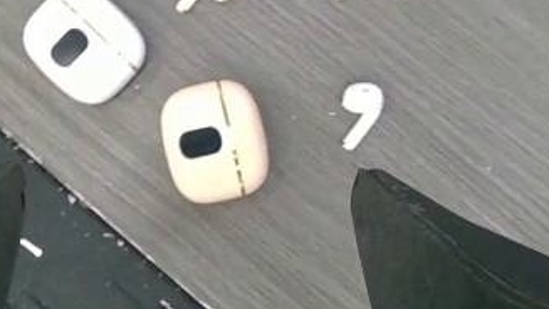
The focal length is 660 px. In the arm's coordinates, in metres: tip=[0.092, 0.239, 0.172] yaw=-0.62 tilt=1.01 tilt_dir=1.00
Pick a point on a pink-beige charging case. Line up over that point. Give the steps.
Pink-beige charging case: at (212, 140)
Spot straight below the gripper: (213, 192)
Gap right in the image: about 0.000 m
Gap up in the image: about 0.022 m
Image right, in the arm's axes = (cos(yaw), sin(yaw)) = (cos(-0.62), sin(-0.62)) = (0.814, -0.581)
Image up, in the arm's axes = (-sin(yaw), cos(yaw)) = (0.581, 0.814)
Move = gap right * image right + gap up * image up = 0.000 * (0.814, -0.581) + 0.022 * (0.581, 0.814) = (0.013, 0.018) m
New position = tip + move = (0.092, 0.239) + (0.013, 0.018) = (0.105, 0.257) m
Length of the move = sqrt(0.013^2 + 0.018^2) = 0.022 m
Lined up already (within 0.02 m)? 0.022 >= 0.02, so no
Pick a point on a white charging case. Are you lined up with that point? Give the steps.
White charging case: at (86, 42)
Spot straight below the gripper: (213, 192)
Gap right in the image: about -0.056 m
Gap up in the image: about 0.065 m
Image right, in the arm's axes = (cos(yaw), sin(yaw)) = (cos(-0.62), sin(-0.62)) = (0.814, -0.581)
Image up, in the arm's axes = (-sin(yaw), cos(yaw)) = (0.581, 0.814)
Move = gap right * image right + gap up * image up = -0.056 * (0.814, -0.581) + 0.065 * (0.581, 0.814) = (-0.008, 0.085) m
New position = tip + move = (0.092, 0.239) + (-0.008, 0.085) = (0.084, 0.324) m
Length of the move = sqrt((-0.008)^2 + 0.085^2) = 0.085 m
Lined up (within 0.02 m)? 0.085 >= 0.02, so no
